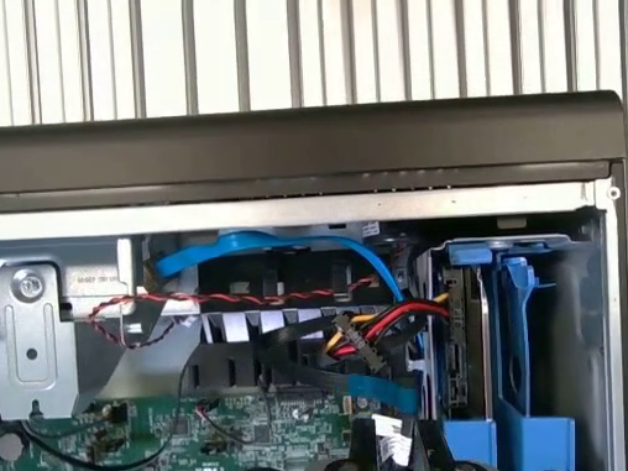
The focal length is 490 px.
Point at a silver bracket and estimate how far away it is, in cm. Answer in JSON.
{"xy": [30, 343], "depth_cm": 26.7}
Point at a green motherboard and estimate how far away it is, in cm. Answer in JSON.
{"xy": [291, 432], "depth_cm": 34.9}
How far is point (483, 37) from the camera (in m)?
0.360
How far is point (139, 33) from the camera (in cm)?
36.6
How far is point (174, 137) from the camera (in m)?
0.191
